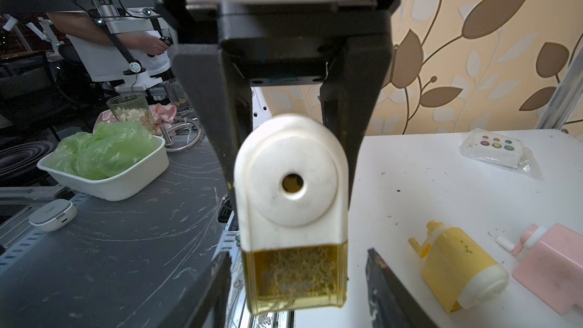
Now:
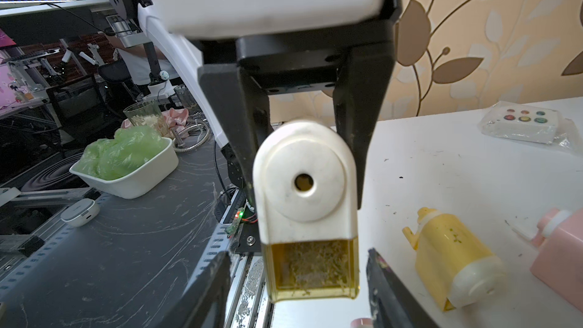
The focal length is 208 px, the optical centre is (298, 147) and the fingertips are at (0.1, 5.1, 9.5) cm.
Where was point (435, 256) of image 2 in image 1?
[447, 264]
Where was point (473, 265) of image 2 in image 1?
[484, 272]
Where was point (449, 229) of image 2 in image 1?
[460, 241]
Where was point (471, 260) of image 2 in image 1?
[482, 268]
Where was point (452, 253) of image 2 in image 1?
[464, 262]
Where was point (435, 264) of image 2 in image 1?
[446, 271]
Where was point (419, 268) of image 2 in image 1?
[425, 274]
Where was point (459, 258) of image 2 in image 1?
[471, 266]
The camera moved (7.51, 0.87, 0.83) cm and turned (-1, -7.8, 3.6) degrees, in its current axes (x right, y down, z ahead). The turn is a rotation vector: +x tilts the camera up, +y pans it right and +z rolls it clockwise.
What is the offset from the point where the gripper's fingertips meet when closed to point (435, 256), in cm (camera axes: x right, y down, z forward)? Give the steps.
Match in image 1: (447, 264)
Lens distortion: small
Without the rotation = (447, 264) rotated by (1, 7.8, -3.6) degrees = (501, 261)
Disparity in x = 501 - 435 = 66 px
Pixels from centre = 501 - 298 = 203 px
Depth = (focal length · move right - pixels from centre · move ahead) / disparity = (208 · 7.51 - 203 · 0.83) / 66 = (1562.08 - 168.49) / 66 = 1393.59 / 66 = 21.1 cm
Right of the camera ≈ 13.9 cm
Down from the camera ≈ 10.3 cm
From the fingertips = (right, down, depth) - fingertips = (13.9, 10.3, 21.1) - (0.1, 5.1, 9.5) = (13.8, 5.2, 11.6) cm
Is that point where the fingertips would close? no
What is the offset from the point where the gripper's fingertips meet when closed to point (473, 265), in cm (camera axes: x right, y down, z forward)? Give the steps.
Match in image 1: (484, 272)
Lens distortion: small
Without the rotation = (484, 272) rotated by (1, 7.8, -3.6) degrees = (549, 271)
Disparity in x = 549 - 473 = 76 px
Pixels from centre = 549 - 298 = 251 px
Depth = (focal length · move right - pixels from centre · move ahead) / disparity = (208 · 7.51 - 251 · 0.83) / 76 = (1562.08 - 208.33) / 76 = 1353.75 / 76 = 17.8 cm
Right of the camera ≈ 15.0 cm
Down from the camera ≈ 9.4 cm
From the fingertips = (right, down, depth) - fingertips = (15.0, 9.4, 17.8) - (0.1, 5.1, 9.5) = (14.9, 4.3, 8.3) cm
Is that point where the fingertips would close? no
